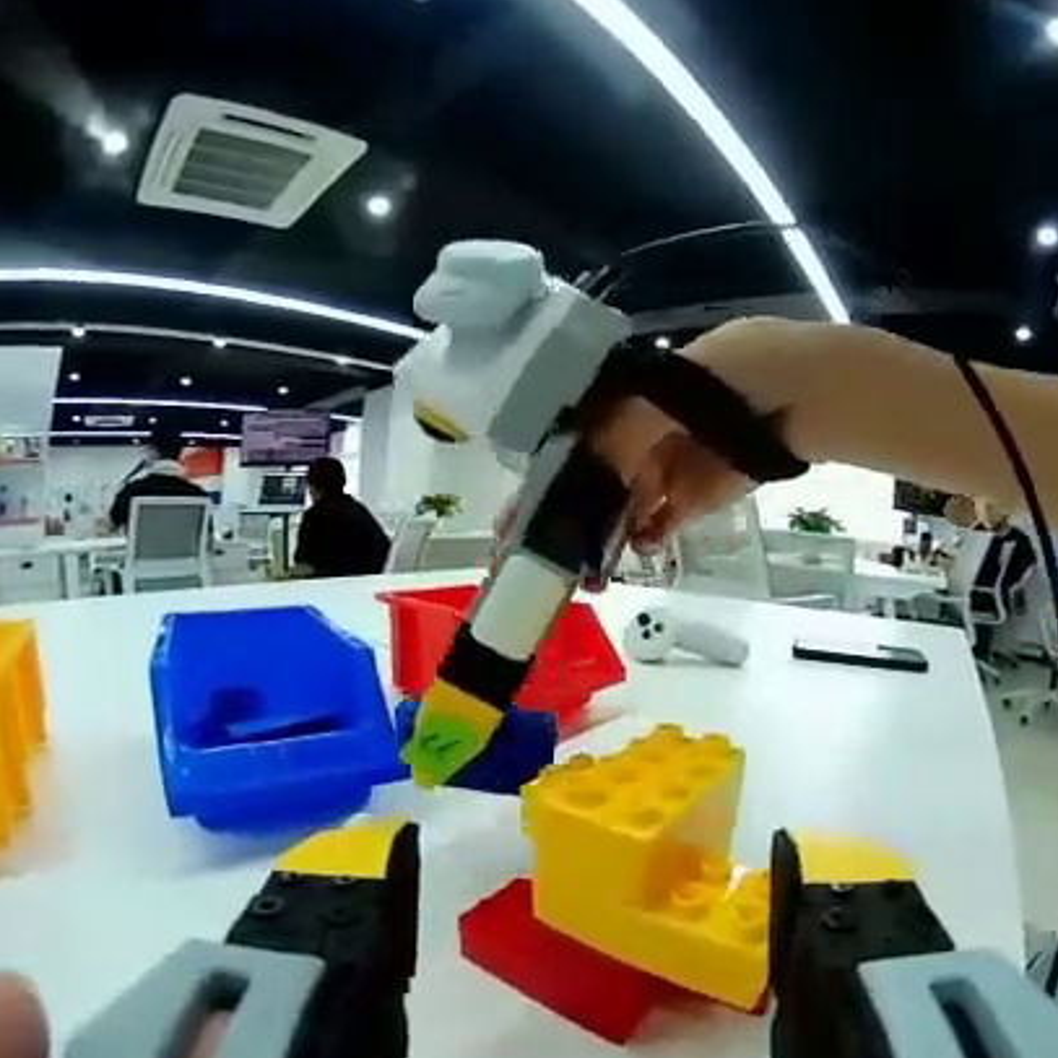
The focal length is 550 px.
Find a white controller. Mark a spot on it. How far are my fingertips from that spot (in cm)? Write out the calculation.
Where the fingertips would meet: pixel (562, 791), depth ≈ 12.4 cm
White controller: pixel (656, 632), depth ≈ 55.8 cm
Ahead = object depth - fingertip depth = 55.8 - 12.4 = 43.4 cm
Right of the fingertips ≈ 8.8 cm
Down from the fingertips ≈ 0.4 cm
Straight-line distance = √(ahead² + right² + down²) = √(43.4² + 8.8² + 0.4²) = 44.3 cm
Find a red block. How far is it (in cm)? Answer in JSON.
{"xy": [580, 983], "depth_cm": 12.6}
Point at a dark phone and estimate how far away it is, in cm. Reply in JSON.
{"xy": [846, 653], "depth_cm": 57.8}
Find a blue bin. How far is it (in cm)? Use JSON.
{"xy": [274, 677], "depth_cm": 32.5}
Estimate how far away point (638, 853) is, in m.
0.109
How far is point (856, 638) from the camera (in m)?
0.715
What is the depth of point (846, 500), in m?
4.092
